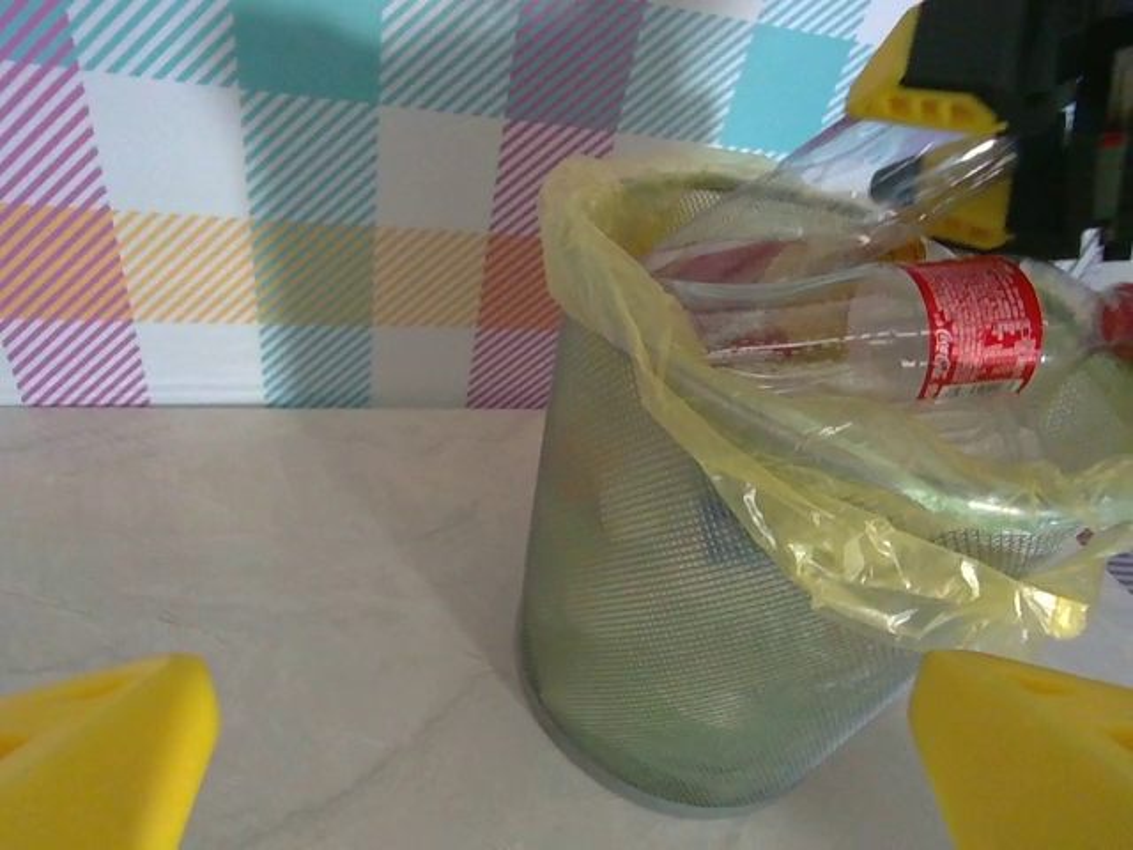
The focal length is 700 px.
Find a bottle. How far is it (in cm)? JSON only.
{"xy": [978, 326], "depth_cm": 25.4}
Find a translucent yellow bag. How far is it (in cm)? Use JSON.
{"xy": [926, 544], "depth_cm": 21.0}
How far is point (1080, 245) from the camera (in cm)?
27.0
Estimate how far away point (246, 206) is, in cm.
48.8
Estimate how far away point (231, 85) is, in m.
0.44
